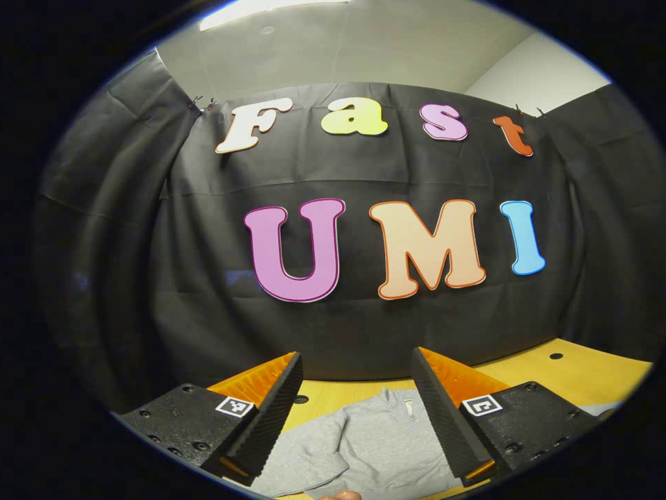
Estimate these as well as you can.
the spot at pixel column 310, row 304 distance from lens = 60 centimeters
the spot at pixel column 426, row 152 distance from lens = 62 centimeters
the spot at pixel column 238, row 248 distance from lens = 63 centimeters
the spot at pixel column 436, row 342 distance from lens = 54 centimeters
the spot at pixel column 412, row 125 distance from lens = 64 centimeters
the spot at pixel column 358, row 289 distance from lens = 59 centimeters
